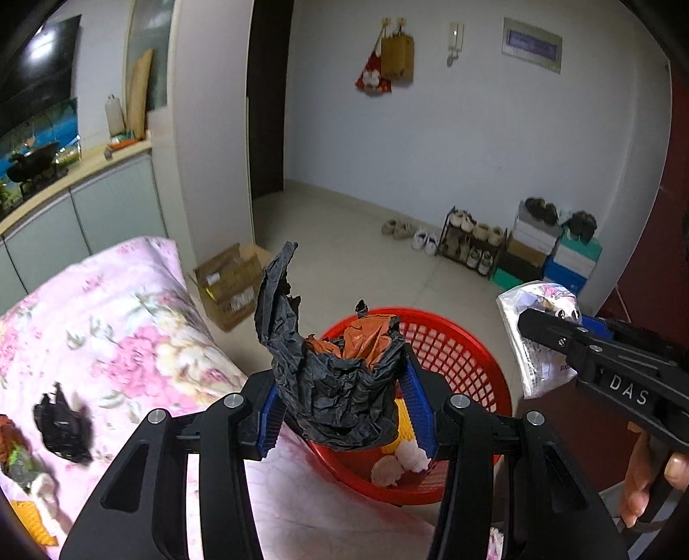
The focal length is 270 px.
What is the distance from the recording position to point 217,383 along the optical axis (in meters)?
0.190

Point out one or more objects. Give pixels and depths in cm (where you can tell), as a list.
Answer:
- crumpled black bag [334,388]: 9.3 cm
- yellow scrap [403,424]
- red basket [457,358]: 28.2 cm
- brown-and-green scrap [13,452]

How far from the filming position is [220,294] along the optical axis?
93.9cm

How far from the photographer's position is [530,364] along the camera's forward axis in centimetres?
12.4

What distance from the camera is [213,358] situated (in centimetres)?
21.4

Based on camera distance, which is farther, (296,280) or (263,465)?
(296,280)

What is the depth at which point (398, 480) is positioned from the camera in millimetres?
264

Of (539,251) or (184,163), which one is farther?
(539,251)

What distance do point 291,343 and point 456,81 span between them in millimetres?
1807

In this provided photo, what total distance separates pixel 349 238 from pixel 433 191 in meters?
0.679

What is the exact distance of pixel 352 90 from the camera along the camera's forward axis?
154.2cm

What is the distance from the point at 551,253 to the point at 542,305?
63.17 inches

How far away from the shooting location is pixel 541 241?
122.8cm

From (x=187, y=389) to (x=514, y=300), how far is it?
0.801 ft

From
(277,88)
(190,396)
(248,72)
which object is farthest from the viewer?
(277,88)

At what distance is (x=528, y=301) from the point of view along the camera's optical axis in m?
0.134

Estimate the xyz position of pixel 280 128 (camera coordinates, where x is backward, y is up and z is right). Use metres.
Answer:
(-1.956, 1.357, -0.551)

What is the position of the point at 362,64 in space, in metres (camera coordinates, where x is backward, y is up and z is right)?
(-1.381, 1.551, 0.129)
